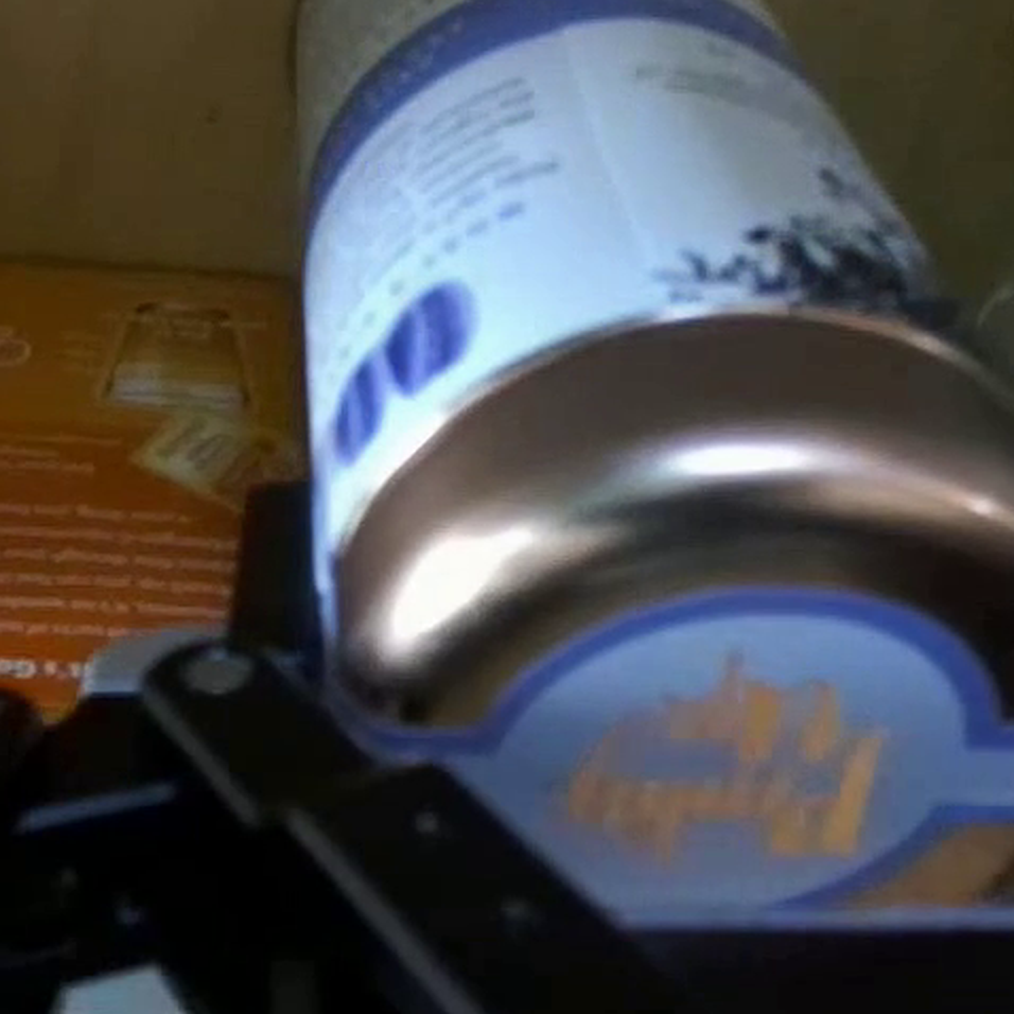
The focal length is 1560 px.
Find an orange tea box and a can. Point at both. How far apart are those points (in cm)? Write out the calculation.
Orange tea box: at (62, 416), depth ≈ 22.0 cm
Can: at (730, 601), depth ≈ 11.5 cm
Difference across the image ≈ 6.9 cm
Depth difference = 22.0 - 11.5 = 10.5 cm
Total distance = √(difference across the image² + depth difference²) = √(6.9² + 10.5²) = 12.6 cm
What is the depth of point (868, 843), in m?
0.130
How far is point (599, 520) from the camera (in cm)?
11.5
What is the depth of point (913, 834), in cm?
12.9
